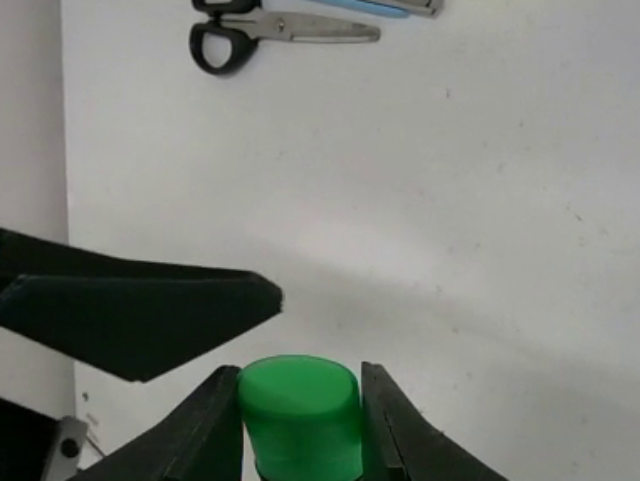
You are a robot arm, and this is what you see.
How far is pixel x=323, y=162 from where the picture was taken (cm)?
Approx. 35.1 cm
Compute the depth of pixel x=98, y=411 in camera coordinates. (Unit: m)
Approx. 0.646 m
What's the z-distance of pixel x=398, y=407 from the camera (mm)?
Approx. 111 mm
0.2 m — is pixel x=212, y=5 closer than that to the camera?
No
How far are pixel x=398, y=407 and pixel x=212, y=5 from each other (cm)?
Approx. 34.3 cm
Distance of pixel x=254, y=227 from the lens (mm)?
Approx. 407 mm
